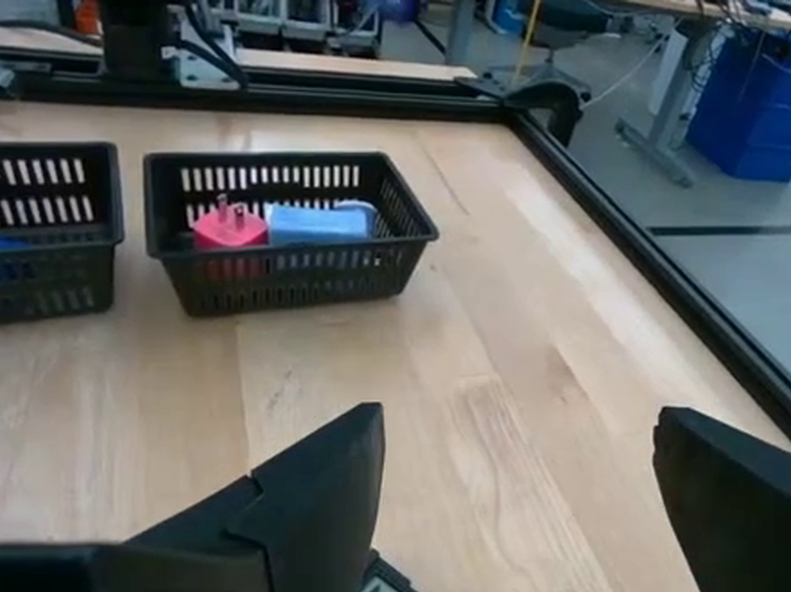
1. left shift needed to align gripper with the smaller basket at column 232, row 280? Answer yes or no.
yes
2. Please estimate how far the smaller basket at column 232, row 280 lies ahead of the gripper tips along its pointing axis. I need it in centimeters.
19.9
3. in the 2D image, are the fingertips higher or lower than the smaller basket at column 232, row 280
lower
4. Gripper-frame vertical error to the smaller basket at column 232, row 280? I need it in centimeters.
2.9 down
